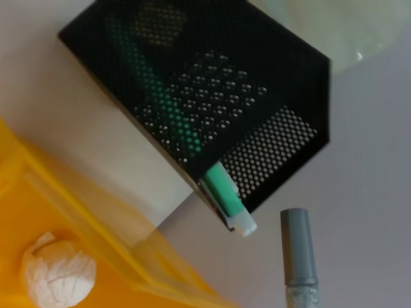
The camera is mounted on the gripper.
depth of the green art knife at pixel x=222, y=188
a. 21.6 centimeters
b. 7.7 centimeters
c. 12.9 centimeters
a.
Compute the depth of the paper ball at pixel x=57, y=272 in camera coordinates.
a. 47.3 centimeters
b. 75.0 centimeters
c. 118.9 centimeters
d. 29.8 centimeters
d.
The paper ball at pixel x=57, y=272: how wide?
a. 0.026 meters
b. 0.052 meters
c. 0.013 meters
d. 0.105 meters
b.
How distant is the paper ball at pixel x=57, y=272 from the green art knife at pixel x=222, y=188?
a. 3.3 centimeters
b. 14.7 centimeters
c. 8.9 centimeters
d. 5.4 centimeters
b.
